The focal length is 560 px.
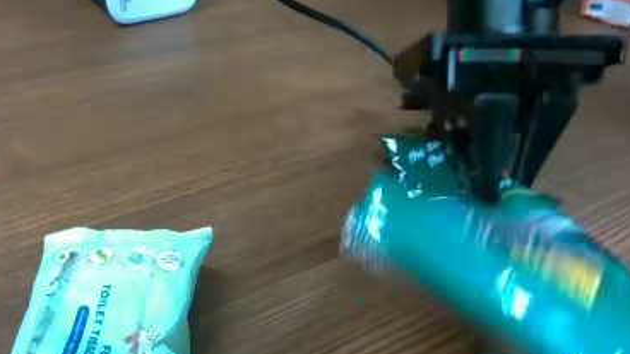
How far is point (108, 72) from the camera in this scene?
404 mm

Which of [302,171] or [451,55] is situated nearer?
[451,55]

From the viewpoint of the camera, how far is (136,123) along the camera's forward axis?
363 mm

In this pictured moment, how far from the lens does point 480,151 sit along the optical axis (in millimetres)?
278

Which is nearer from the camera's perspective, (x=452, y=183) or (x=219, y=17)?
(x=452, y=183)

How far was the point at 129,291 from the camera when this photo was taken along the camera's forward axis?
0.224m

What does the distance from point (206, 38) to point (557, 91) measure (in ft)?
0.939

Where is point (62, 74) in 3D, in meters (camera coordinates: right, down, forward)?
(-0.182, -0.074, 0.391)

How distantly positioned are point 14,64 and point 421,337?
1.104 ft

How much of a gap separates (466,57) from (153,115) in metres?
0.207

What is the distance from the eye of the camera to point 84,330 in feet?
0.673

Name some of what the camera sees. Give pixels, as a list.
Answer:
- package (564,300)

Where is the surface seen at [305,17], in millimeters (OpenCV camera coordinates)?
(-10, -147, 533)

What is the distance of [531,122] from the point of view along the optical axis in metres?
0.291

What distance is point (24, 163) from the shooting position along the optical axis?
1.032ft

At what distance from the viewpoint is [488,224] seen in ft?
0.802

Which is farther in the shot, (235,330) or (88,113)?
(88,113)

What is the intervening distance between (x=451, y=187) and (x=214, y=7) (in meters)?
0.329
